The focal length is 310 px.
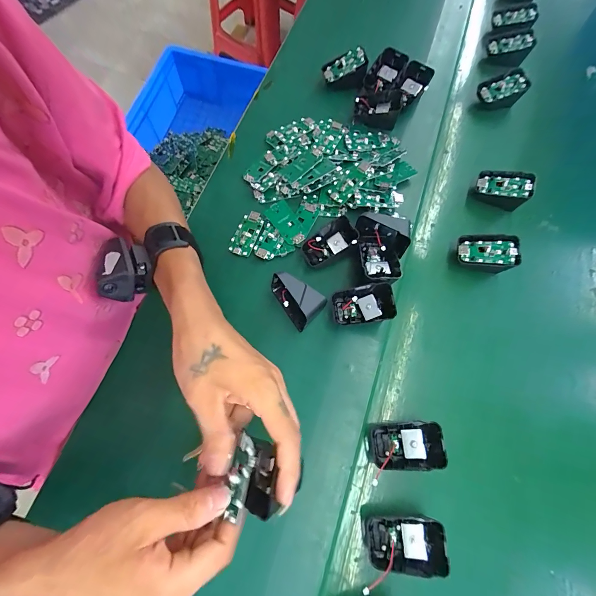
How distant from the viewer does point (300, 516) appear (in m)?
0.313

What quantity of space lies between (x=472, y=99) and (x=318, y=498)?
2.054 ft

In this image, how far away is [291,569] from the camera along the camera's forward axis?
0.307 meters

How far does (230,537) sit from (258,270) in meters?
0.271

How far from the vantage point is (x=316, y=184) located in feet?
1.406

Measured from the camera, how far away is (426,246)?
16.75 inches

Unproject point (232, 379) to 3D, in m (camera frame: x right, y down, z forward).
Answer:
(-0.047, 0.059, 0.227)

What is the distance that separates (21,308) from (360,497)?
0.342 meters

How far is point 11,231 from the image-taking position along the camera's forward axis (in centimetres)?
19.6

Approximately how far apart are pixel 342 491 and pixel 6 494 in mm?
280

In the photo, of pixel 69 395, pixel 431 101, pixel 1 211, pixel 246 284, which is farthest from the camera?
pixel 431 101

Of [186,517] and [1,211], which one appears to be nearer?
[1,211]

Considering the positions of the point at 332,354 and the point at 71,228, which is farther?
the point at 332,354

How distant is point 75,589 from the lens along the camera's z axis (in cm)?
19.1

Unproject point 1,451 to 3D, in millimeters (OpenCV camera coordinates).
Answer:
(-235, 122, 249)

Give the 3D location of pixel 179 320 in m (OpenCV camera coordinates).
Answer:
(-0.090, 0.017, 0.239)

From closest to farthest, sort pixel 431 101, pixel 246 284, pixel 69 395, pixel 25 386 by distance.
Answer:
pixel 25 386 < pixel 69 395 < pixel 246 284 < pixel 431 101

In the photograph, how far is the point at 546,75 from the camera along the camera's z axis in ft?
1.706

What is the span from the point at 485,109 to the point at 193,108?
2.815 ft

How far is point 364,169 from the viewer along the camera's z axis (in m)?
0.425

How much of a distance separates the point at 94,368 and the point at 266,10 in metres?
1.455

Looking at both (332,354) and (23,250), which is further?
(332,354)

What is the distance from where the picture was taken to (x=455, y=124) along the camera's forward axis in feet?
1.666
